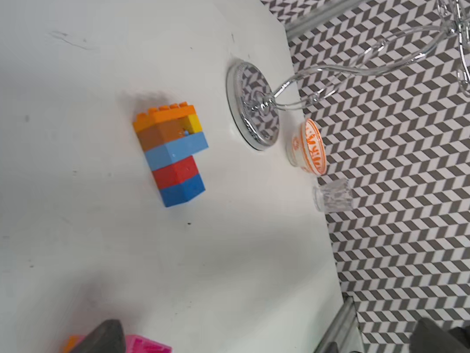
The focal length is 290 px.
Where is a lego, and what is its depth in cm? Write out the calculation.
Position in the image: (178, 149)
Endpoints: (147, 162), (205, 138)
Apparent span = sqrt((205 - 147)^2 + (162 - 138)^2) = 63 px
Actual span ≈ 7.0 cm
Distance from the camera = focal length * actual span / apparent span = 290 * 7.0 / 63 = 32.2 cm
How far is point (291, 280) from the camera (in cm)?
52.7
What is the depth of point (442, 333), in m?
0.09
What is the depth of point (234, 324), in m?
0.37
